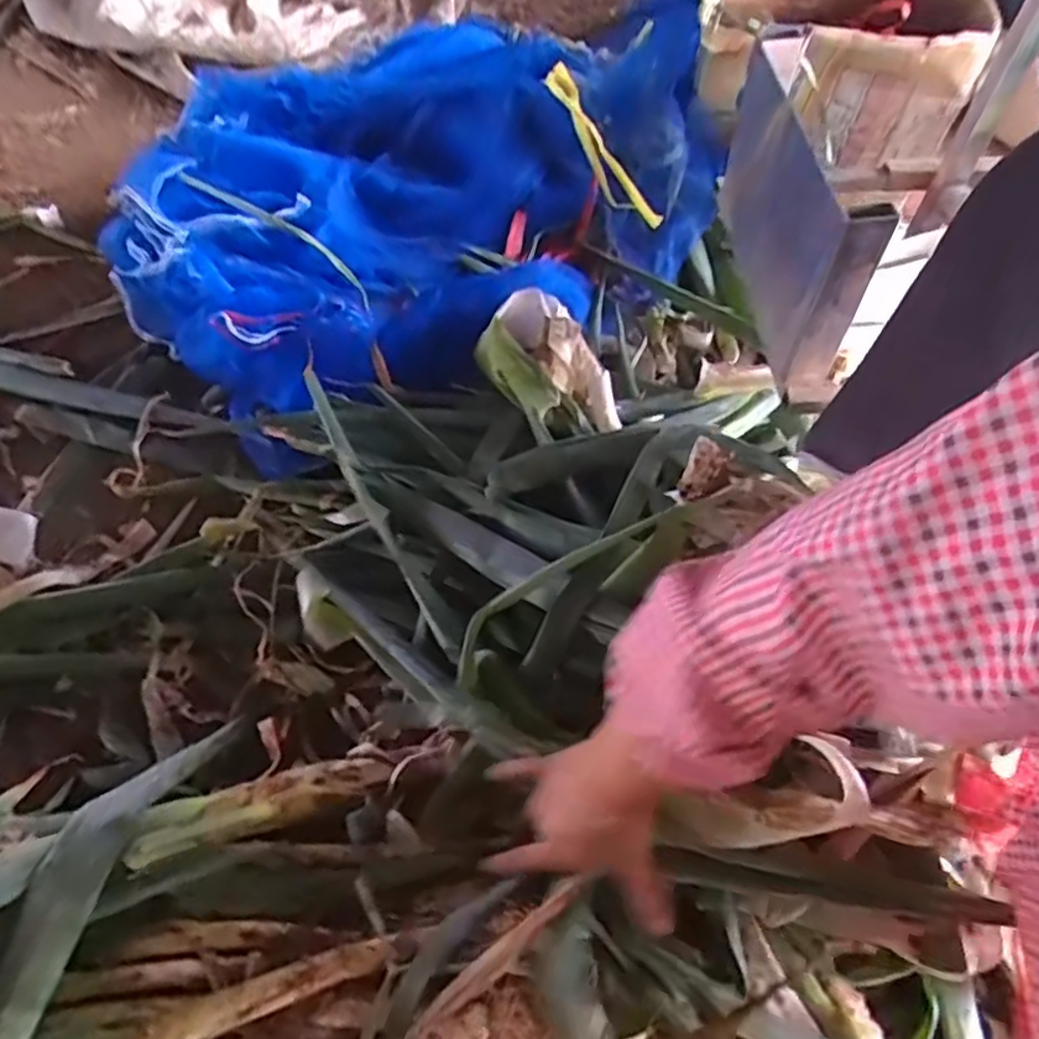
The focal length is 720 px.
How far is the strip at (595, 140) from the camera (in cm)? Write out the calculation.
Endpoints: (550, 70), (651, 229)
True size ≈ 23.1 cm
Size in pixels = √((651 − 550)² + (229 − 70)²) = 188 px
Distance = focal length × true size / size in pixels = 720 × 23.1 / 188 = 88.5 cm
